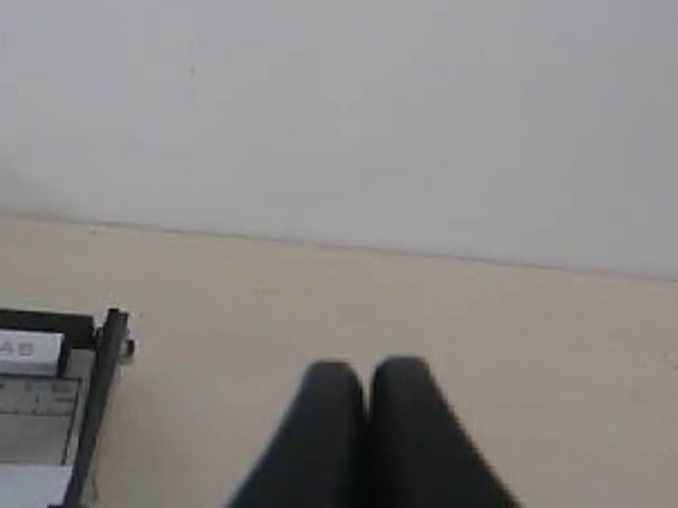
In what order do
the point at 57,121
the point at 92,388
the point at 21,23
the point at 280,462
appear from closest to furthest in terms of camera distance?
1. the point at 280,462
2. the point at 92,388
3. the point at 21,23
4. the point at 57,121

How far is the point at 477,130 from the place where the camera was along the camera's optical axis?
576 mm

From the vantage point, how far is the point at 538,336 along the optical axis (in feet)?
1.925

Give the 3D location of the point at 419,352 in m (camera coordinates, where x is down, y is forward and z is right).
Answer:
(0.049, 0.562, 0.041)

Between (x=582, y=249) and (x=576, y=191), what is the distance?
42 millimetres

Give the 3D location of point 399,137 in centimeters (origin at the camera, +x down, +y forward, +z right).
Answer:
(-6.1, 57.9, 3.2)

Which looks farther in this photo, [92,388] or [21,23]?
[21,23]

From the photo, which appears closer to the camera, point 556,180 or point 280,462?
point 280,462

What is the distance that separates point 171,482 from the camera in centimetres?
47.6

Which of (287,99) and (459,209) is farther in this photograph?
(459,209)

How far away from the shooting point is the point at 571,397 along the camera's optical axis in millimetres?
552

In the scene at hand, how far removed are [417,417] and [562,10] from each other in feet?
1.513

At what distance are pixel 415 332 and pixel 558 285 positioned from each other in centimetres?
10.2

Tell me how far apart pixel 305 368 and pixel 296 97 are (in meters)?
0.137

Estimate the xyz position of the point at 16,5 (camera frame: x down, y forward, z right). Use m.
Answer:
(-0.120, 0.528, -0.155)

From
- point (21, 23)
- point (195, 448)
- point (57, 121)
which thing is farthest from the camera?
point (57, 121)

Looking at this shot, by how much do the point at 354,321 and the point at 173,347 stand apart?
0.095 m

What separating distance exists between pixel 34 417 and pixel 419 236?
0.826 ft

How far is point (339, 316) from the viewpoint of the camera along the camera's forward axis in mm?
576

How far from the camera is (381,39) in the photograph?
54.1 cm

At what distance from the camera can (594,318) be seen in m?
0.606

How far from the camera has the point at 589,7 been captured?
0.531 metres

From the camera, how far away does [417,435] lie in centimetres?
9.9
